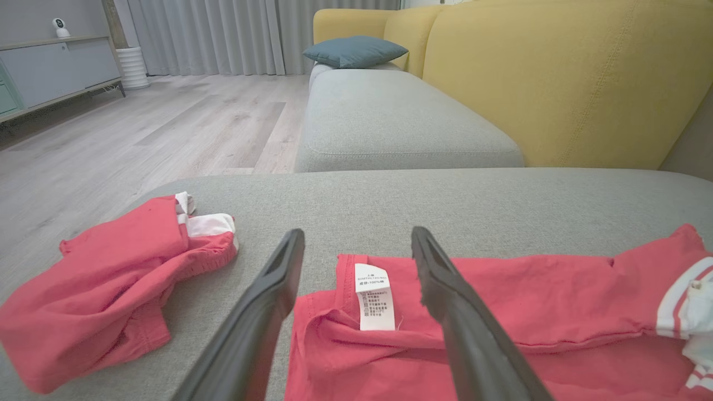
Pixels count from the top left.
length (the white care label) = 4.8 centimeters
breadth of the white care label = 2.5 centimeters
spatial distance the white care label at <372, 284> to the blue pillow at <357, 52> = 163.4 centimeters
